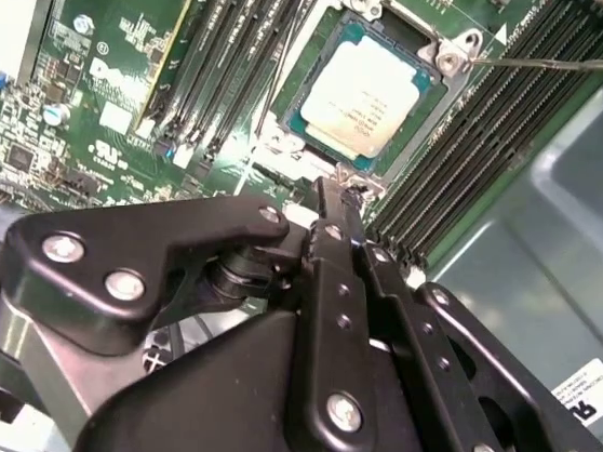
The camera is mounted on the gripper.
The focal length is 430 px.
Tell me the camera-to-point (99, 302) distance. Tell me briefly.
Somewhere near 6.2 centimetres.
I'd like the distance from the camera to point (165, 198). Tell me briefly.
It's roughly 22.7 centimetres from the lens.
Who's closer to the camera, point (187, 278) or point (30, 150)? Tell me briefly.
That would be point (187, 278).
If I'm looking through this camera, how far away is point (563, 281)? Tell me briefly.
Around 16.5 centimetres.
